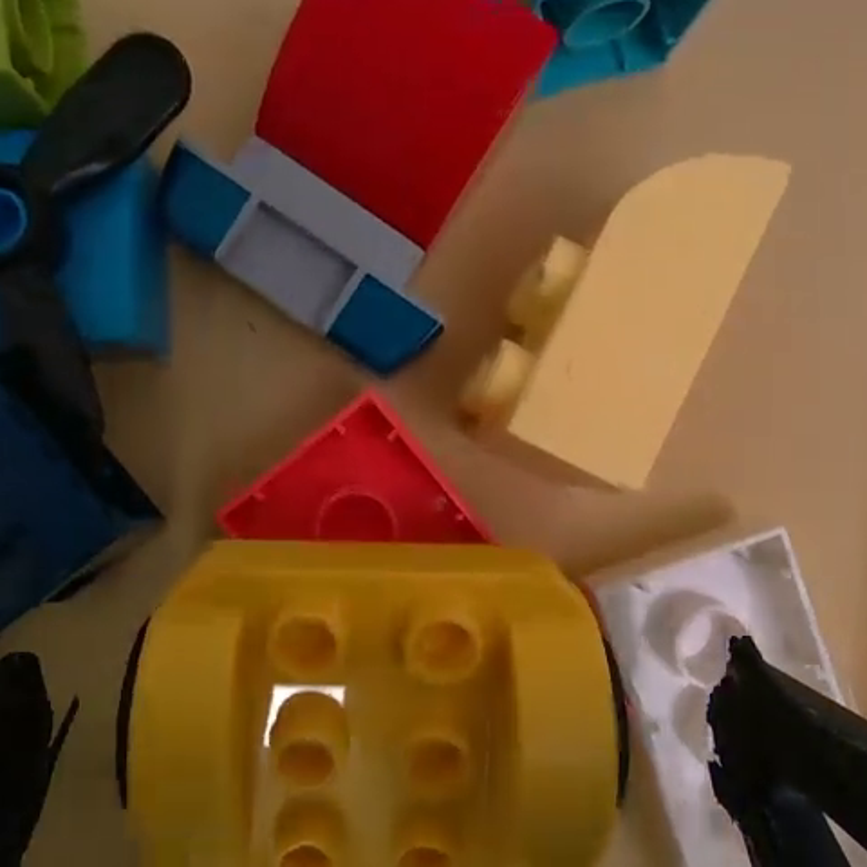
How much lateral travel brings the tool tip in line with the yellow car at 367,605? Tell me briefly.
Best guess: 1 millimetre left.

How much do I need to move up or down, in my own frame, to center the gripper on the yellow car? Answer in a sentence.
You need 16 millimetres up.

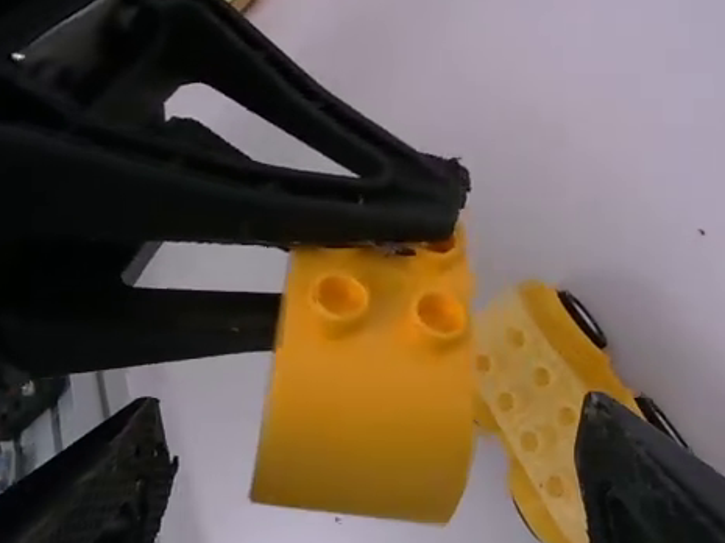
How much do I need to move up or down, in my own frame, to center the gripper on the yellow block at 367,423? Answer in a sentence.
You need 5 millimetres up.

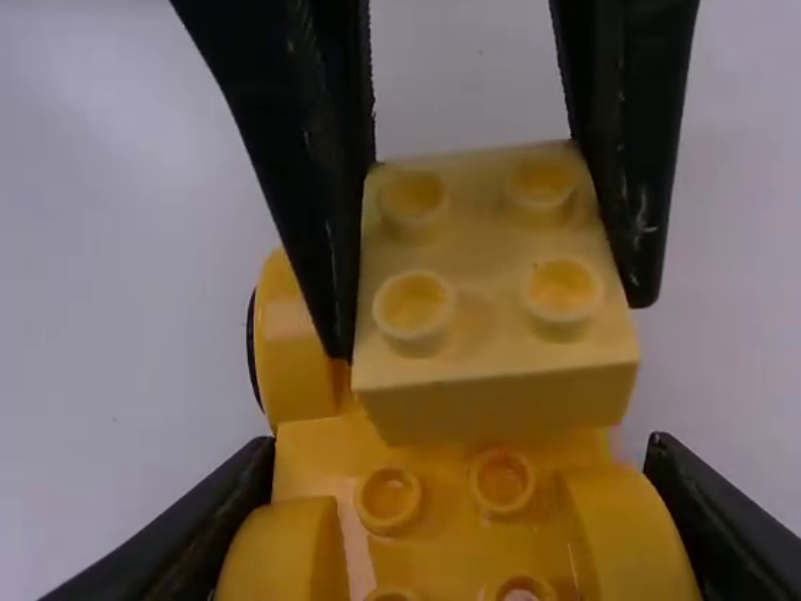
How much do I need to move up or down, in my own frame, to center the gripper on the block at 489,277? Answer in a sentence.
You need 40 millimetres up.

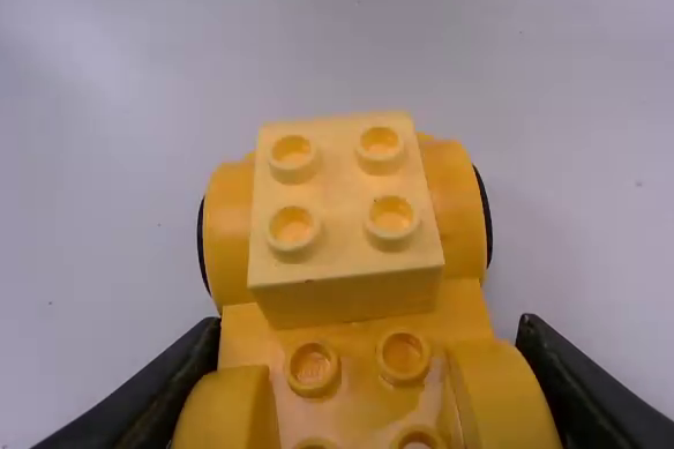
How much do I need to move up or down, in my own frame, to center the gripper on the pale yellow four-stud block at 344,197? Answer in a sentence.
You need 36 millimetres up.

